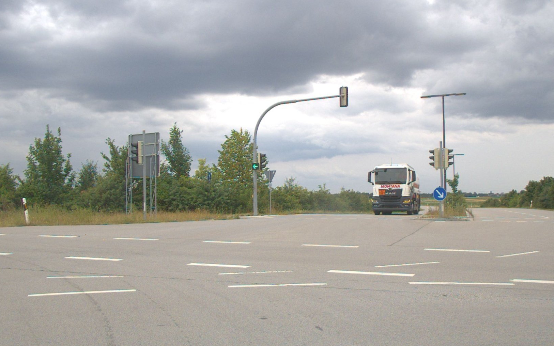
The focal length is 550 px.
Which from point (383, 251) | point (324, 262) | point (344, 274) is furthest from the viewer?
point (383, 251)

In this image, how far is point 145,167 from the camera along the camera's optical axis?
78.2 ft

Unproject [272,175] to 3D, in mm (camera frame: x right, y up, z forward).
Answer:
(-268, -153, 34312)

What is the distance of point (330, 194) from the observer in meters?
52.2

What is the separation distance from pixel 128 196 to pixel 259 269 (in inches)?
1089

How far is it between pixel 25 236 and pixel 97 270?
8631 millimetres

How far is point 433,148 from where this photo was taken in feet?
89.3

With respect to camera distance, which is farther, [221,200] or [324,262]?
[221,200]

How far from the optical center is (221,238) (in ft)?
51.7

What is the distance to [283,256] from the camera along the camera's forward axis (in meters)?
11.6

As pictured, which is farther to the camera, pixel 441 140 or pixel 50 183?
pixel 50 183

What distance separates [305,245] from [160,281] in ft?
18.2

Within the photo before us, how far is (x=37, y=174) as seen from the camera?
32445 millimetres

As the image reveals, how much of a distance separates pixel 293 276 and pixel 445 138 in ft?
82.6

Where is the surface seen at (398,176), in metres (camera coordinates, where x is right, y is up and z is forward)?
(7.71, -0.20, 34.99)

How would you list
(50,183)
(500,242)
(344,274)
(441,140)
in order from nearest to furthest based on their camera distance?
(344,274) < (500,242) < (441,140) < (50,183)

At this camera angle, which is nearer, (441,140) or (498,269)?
(498,269)

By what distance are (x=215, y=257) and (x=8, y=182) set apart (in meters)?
25.5

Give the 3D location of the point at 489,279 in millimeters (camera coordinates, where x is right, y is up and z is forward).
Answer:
(3312, -1578, 8585)

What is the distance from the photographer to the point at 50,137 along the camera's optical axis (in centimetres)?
3408

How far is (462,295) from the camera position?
7.39 meters

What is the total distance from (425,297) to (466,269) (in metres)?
2.60

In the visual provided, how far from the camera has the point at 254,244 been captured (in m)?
14.2
